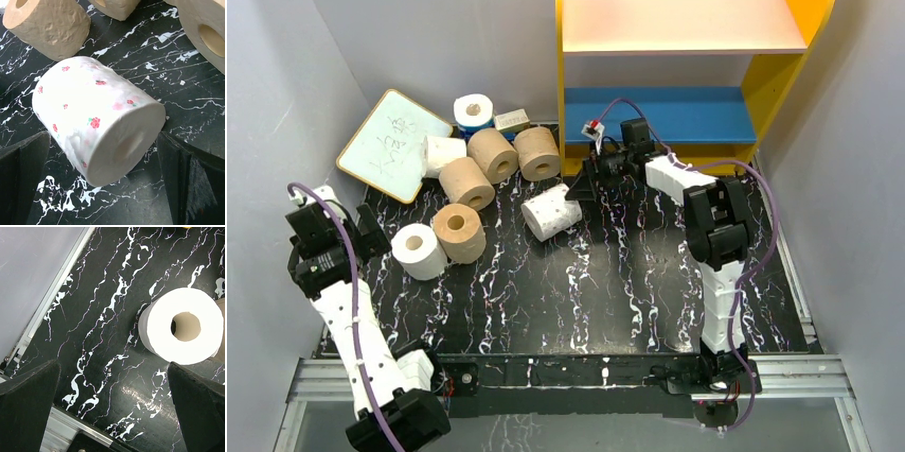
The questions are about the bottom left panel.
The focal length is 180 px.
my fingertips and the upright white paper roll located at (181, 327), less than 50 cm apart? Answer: yes
